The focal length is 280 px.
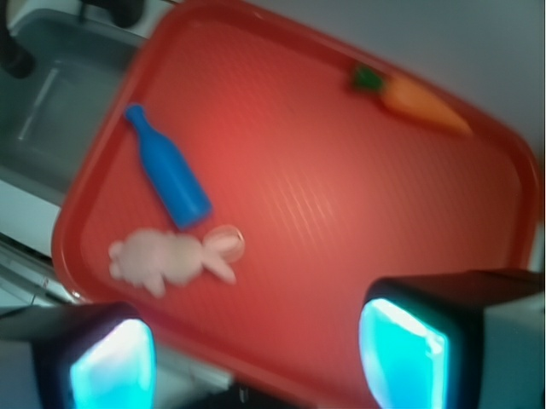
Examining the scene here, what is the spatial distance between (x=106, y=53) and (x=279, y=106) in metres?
0.181

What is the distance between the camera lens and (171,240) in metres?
0.220

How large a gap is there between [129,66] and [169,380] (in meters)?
0.293

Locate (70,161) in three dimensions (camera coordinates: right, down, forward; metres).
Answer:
(-0.176, -0.044, 0.254)

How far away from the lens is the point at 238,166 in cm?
25.5

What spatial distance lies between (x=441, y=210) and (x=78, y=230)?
1.093 feet

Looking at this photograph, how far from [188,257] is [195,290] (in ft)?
0.135

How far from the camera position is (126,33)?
26.9cm

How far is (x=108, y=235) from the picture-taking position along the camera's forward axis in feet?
0.796

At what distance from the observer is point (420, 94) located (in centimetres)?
25.7

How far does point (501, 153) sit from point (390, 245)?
161 millimetres

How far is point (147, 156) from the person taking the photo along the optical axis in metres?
0.229

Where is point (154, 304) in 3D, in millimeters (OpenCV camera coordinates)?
(-89, 82, 237)

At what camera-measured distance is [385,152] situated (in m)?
0.264

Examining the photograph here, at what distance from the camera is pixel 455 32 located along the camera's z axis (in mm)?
281

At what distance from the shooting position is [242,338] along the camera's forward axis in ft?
0.781

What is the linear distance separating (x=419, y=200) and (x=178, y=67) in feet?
0.856

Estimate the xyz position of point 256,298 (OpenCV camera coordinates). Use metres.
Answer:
(-0.003, 0.078, 0.242)
